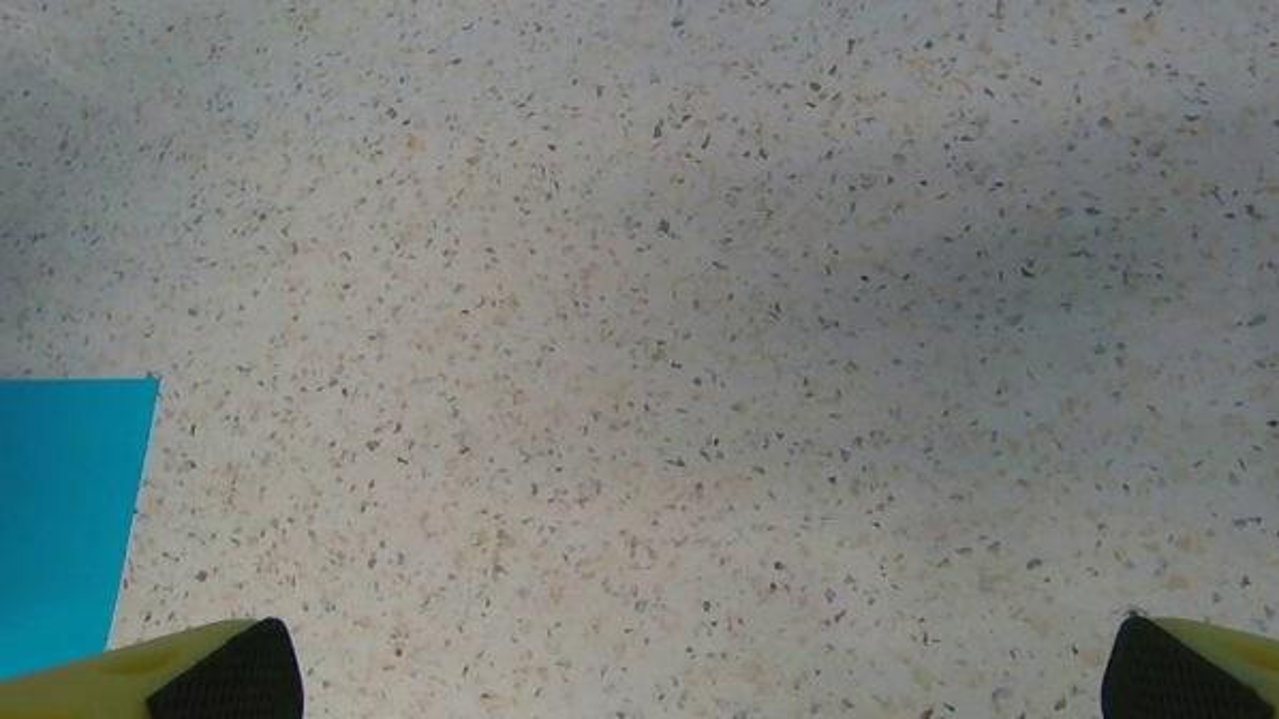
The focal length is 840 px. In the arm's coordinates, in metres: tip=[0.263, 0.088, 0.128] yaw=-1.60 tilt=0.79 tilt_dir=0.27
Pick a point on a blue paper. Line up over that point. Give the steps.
Blue paper: pixel (73, 437)
Where the gripper would land: (837, 624)
Error right in the picture ≈ -0.262 m
Error up in the picture ≈ 0.060 m
Picture right, in the arm's axes = (cos(yaw), sin(yaw)) = (cos(-1.60), sin(-1.60)) = (-0.029, -1.000)
Picture up, in the arm's axes = (-sin(yaw), cos(yaw)) = (1.000, -0.029)
Move = error right × picture right + error up × picture up = -0.262 × (-0.029, -1.000) + 0.060 × (1.000, -0.029) = (0.068, 0.260) m
New position = tip + move = (0.263, 0.088) + (0.068, 0.260) = (0.331, 0.348) m
Length of the move = √(0.068² + 0.260²) = 0.269 m
Lined up to begin with (within 0.02 m)? 0.269 ≥ 0.02, so no
